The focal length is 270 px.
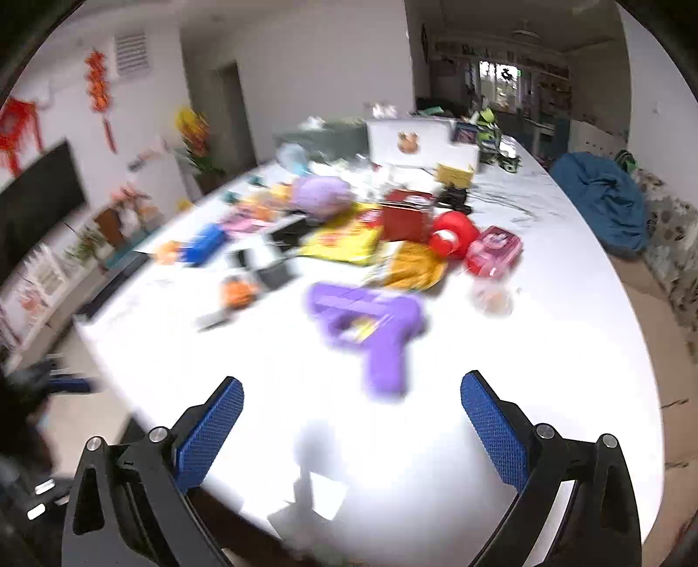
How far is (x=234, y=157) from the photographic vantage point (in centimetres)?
348.2

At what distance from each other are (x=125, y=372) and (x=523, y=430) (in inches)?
12.22

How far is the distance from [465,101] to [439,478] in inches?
204.74

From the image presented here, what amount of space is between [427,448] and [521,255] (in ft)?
0.786

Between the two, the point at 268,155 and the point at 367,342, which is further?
the point at 268,155

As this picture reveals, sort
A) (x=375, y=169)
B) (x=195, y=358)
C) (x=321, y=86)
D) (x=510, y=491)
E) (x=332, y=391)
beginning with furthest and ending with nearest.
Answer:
1. (x=321, y=86)
2. (x=375, y=169)
3. (x=195, y=358)
4. (x=332, y=391)
5. (x=510, y=491)

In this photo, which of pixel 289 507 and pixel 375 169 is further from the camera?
pixel 375 169

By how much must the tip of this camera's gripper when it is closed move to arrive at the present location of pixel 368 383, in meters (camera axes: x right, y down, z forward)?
(0.010, 0.015, 0.038)

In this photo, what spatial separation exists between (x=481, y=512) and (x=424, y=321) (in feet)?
0.483

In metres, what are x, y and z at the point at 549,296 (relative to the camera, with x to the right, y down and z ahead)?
(0.193, -0.006, 0.210)

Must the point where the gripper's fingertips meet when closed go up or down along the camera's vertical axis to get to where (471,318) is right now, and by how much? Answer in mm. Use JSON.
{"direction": "up", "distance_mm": 23}

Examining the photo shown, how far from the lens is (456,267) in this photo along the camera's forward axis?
0.254m

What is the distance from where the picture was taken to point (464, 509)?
104 millimetres

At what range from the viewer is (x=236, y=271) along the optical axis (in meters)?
0.271

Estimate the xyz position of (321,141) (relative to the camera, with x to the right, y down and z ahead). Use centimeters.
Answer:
(-6.4, -34.2, 49.7)

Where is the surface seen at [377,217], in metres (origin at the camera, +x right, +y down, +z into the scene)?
(0.031, -0.101, 0.308)

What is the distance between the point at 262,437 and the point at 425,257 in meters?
0.202

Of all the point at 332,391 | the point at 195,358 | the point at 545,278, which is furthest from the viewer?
the point at 545,278

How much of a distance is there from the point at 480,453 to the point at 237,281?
24.3 cm

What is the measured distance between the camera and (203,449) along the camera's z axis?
0.070 meters

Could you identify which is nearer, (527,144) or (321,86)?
(321,86)

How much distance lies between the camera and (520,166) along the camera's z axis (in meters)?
0.551

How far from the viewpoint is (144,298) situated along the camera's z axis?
0.281 meters

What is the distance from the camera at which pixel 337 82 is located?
2.397 m

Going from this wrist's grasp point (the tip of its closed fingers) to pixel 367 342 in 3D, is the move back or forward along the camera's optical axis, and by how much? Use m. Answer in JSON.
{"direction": "forward", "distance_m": 0.054}

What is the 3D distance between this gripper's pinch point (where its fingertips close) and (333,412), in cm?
4.7

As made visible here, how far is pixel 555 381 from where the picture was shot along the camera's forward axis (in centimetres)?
14.9
